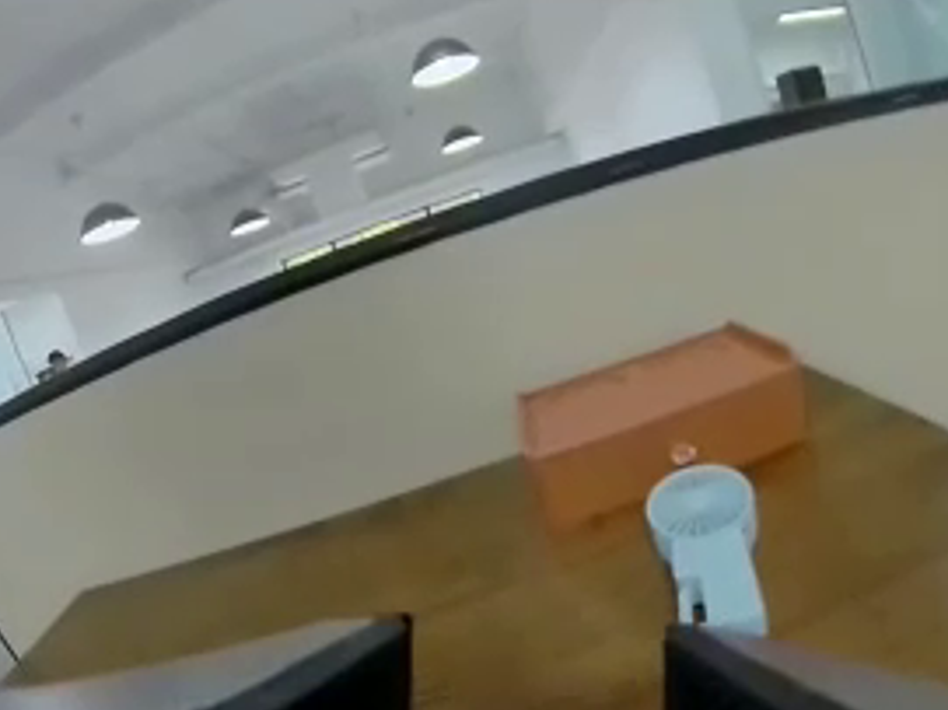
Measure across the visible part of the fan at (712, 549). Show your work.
Physical size ≈ 5.7 cm
Edge pixels: (658, 554), (753, 547)
Size in pixels = √((753 - 658)² + (554 - 547)²) = 95 px
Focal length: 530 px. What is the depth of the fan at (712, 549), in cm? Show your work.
Distance = focal length × physical size / size in pixels = 530 × 5.7 / 95 = 31.8 cm
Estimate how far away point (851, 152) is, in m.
0.549
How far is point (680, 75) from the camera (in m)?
3.101
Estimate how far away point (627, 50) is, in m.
3.474
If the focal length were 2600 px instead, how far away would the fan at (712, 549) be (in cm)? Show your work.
Distance = focal length × physical size / size in pixels = 2600 × 5.7 / 95 = 156.0 cm
